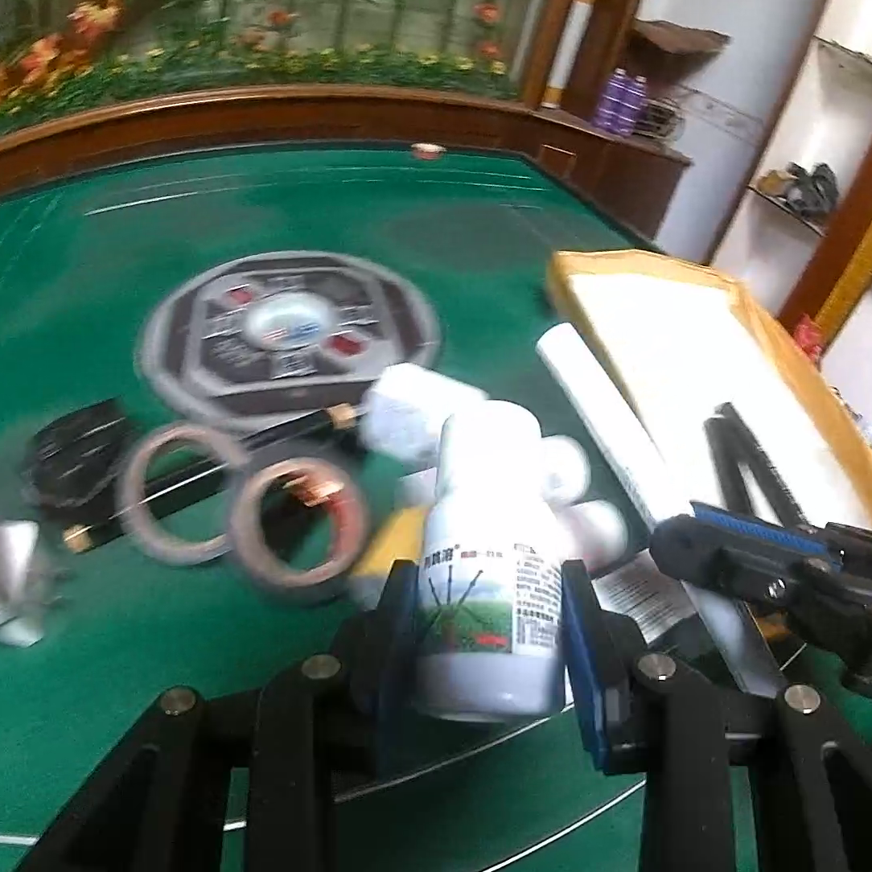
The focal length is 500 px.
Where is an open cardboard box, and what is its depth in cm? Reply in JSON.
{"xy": [686, 331], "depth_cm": 36.5}
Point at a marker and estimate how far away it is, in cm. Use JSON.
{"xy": [598, 404], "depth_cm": 14.8}
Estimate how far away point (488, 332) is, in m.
0.330
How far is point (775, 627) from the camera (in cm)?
19.8
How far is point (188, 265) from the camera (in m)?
0.308
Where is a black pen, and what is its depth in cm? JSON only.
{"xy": [300, 428], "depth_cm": 22.1}
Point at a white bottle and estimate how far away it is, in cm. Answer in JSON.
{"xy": [485, 540], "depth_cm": 10.5}
